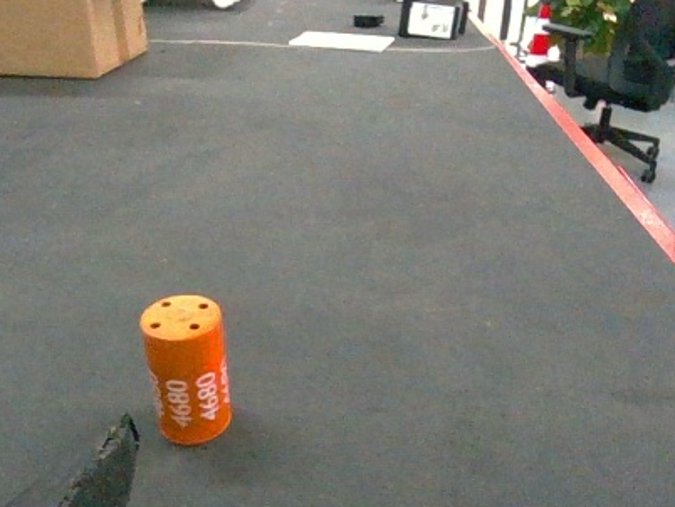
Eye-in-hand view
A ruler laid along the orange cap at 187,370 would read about 8.9 cm.
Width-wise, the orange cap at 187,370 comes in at 4.3 cm.
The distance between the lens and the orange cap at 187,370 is 37.6 cm.
